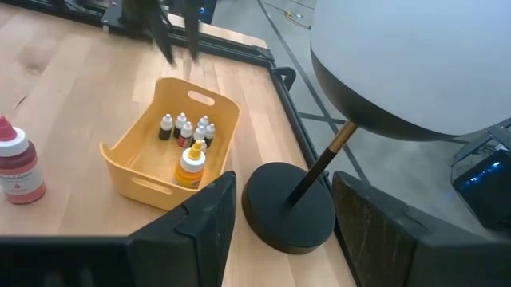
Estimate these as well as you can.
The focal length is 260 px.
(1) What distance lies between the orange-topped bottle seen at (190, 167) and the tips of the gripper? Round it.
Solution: 8 in
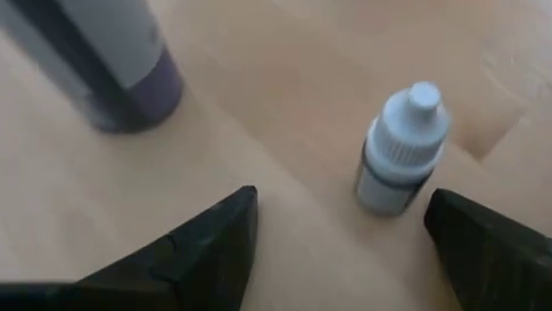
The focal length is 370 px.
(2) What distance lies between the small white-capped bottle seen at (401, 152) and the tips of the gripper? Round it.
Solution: 2 in
